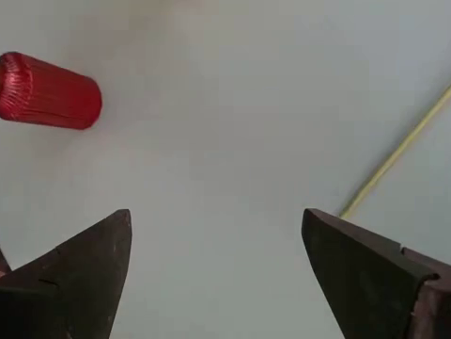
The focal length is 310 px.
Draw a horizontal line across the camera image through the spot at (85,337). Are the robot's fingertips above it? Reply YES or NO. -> YES
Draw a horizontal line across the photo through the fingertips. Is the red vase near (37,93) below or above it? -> Above
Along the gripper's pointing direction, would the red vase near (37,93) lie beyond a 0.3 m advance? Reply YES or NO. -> NO
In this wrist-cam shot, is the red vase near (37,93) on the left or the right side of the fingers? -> Left
